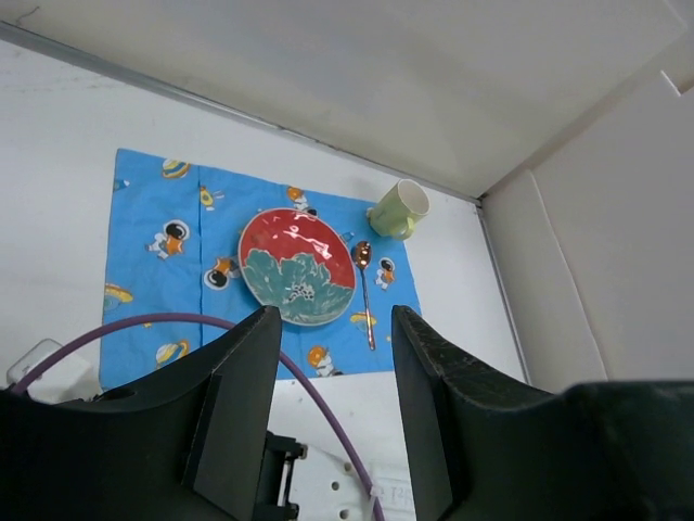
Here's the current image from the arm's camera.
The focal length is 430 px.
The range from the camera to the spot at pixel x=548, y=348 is 963 mm.
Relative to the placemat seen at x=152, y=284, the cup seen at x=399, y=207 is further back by 214 mm.
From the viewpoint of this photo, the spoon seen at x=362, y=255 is 817 mm away.
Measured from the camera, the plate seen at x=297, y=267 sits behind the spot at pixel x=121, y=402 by 656 mm.
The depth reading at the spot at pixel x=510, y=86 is 855 mm.
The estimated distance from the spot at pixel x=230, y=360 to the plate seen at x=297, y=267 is 630 mm.
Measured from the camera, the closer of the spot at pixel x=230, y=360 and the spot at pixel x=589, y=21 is the spot at pixel x=230, y=360.
